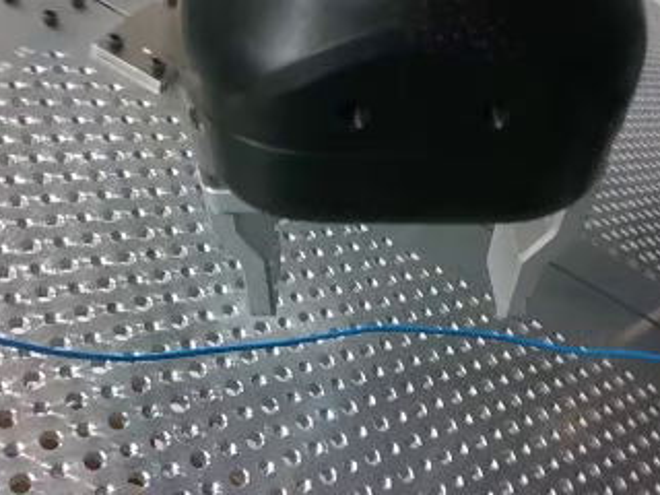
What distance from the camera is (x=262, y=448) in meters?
0.300

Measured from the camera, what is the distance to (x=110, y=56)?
0.411 meters

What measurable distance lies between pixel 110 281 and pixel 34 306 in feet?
0.123

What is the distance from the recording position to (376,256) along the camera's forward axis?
1.336ft

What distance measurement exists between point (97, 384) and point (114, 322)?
3.3cm

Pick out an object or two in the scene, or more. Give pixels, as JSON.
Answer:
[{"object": "thin blue cable", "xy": [357, 331]}]

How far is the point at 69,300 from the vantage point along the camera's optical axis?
305mm

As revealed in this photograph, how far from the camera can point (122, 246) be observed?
0.334m

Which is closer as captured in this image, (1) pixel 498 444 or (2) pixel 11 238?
(2) pixel 11 238

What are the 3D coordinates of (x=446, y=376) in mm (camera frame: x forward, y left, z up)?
(374, -70, -78)

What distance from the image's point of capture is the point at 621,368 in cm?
44.3

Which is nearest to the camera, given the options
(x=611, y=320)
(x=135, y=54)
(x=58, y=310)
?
(x=58, y=310)

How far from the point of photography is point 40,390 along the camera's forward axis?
0.275 metres

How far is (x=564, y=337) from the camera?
1.434ft

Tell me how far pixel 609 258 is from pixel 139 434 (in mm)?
404

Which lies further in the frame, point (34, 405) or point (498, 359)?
point (498, 359)

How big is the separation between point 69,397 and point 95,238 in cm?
8.9

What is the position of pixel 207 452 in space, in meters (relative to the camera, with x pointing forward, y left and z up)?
(0.288, 0.057, -0.095)
